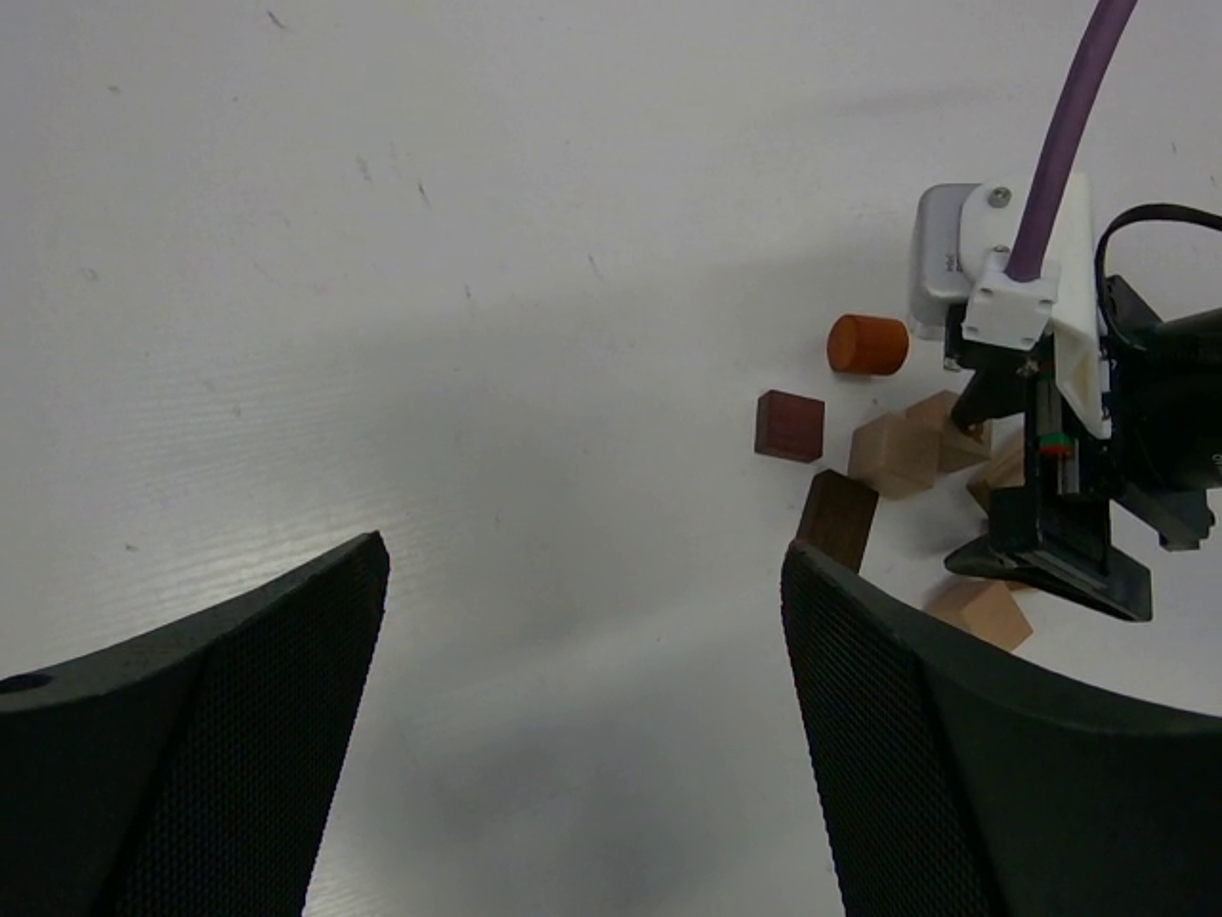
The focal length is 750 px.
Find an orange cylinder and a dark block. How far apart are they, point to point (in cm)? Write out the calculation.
Orange cylinder: pixel (867, 344), depth ≈ 36.4 cm
Dark block: pixel (787, 419), depth ≈ 35.5 cm
Gap across the image ≈ 5.6 cm
Depth gap = 36.4 - 35.5 = 0.9 cm
Total distance = √(gap across the image² + depth gap²) = √(5.6² + 0.9²) = 5.7 cm
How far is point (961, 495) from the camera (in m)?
0.388
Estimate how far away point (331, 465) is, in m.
0.309
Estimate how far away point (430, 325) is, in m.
0.334
